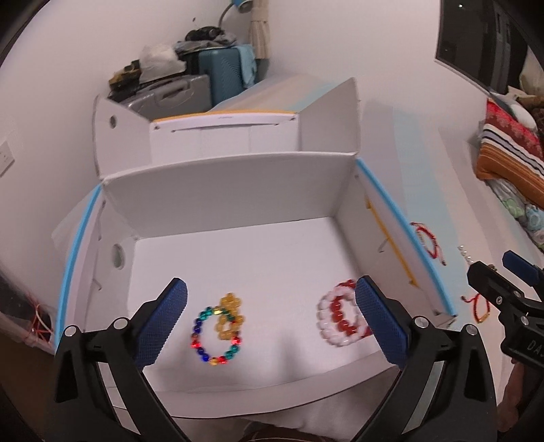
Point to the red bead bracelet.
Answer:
[343,315]

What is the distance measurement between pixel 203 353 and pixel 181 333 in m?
0.035

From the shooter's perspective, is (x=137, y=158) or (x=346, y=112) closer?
(x=346, y=112)

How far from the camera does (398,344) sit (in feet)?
0.195

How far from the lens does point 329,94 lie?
0.971ft

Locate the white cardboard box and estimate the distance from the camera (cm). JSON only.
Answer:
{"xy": [238, 190], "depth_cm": 25.7}

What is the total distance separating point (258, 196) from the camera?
0.889 feet

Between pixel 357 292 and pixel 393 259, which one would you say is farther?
pixel 393 259

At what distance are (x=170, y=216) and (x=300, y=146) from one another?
0.327m

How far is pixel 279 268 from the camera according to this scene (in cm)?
26.9

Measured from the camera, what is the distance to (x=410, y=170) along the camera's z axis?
0.495m

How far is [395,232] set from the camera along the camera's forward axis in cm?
19.2

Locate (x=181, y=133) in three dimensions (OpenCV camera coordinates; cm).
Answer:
(-19.2, -19.4, 39.2)

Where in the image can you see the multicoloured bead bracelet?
[214, 335]

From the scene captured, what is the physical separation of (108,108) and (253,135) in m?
0.304

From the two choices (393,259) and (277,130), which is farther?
(277,130)

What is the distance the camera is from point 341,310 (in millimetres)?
229

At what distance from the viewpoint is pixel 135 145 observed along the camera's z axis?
301 millimetres

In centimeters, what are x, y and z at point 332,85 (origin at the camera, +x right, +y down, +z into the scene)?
(34.7, -77.3, 94.7)

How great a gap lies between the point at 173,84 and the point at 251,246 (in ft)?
2.358
